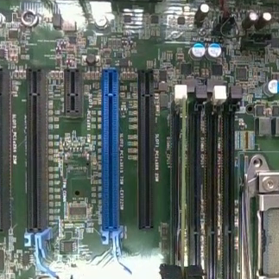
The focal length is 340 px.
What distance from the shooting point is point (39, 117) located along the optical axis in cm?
20.0

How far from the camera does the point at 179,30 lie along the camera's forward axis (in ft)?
0.669

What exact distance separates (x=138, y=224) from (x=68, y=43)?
0.113 metres

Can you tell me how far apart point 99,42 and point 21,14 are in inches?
1.84

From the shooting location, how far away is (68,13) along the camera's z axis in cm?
20.3

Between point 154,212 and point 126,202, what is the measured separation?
0.057 feet

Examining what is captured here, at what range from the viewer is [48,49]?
7.95 inches

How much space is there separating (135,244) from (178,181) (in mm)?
45

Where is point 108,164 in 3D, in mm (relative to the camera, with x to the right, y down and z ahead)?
(-17, 14, 195)

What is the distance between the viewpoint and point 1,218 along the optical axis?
0.639 ft

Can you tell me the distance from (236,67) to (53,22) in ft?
0.364

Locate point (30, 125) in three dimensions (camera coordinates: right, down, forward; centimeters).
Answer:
(-6.2, -0.8, 20.0)

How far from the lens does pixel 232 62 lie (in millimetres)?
204

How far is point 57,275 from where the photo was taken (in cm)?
19.8

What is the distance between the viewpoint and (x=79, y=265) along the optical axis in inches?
7.81

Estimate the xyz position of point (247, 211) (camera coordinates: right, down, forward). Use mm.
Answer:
(64, 43, 197)

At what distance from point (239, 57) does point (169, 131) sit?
2.44 inches

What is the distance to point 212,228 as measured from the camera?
19.9 cm
